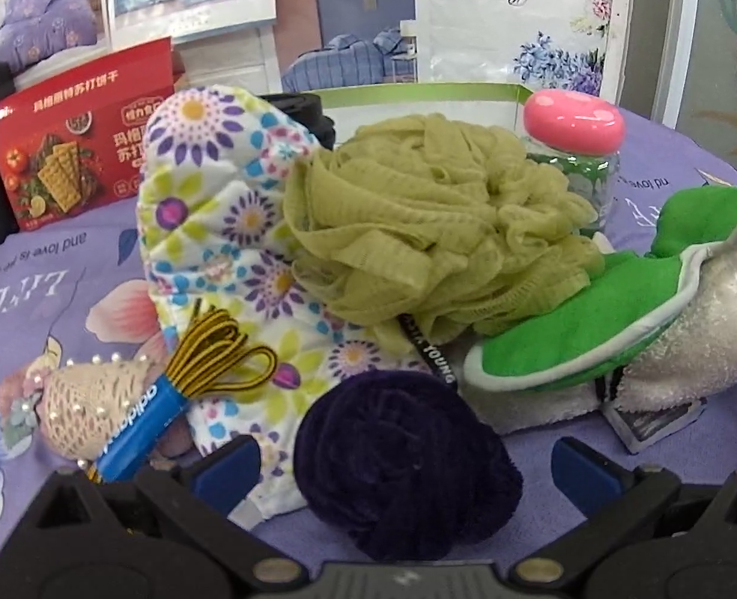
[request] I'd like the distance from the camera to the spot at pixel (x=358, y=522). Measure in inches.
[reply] Approx. 5.2 in.
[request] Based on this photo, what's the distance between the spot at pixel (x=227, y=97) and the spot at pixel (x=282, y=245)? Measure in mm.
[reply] Approx. 72 mm.
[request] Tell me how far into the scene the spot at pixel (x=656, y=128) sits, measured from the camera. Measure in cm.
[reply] Approx. 54.7 cm.
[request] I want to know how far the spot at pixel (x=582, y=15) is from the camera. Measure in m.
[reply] Approx. 0.492 m.
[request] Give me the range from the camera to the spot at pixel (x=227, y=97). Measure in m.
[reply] Approx. 0.157 m.
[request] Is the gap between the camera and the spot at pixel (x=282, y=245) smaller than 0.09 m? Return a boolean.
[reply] False
